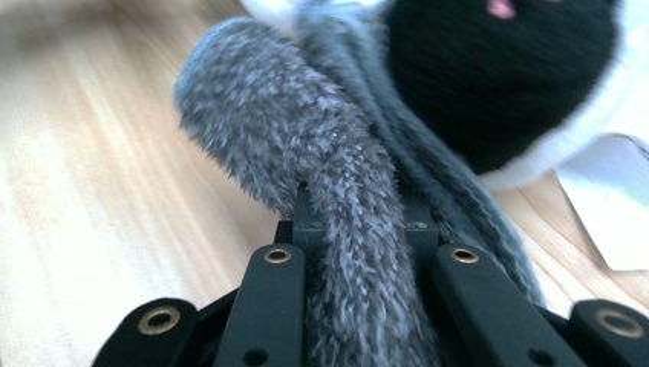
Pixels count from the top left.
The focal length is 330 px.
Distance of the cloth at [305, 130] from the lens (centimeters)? 9.4 centimeters
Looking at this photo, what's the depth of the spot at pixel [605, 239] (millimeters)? 153 millimeters
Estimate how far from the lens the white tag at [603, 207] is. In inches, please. 6.3 inches
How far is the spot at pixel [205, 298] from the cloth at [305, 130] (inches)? 4.0 inches
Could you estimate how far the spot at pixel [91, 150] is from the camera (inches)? 7.6 inches
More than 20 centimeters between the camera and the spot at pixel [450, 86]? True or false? False
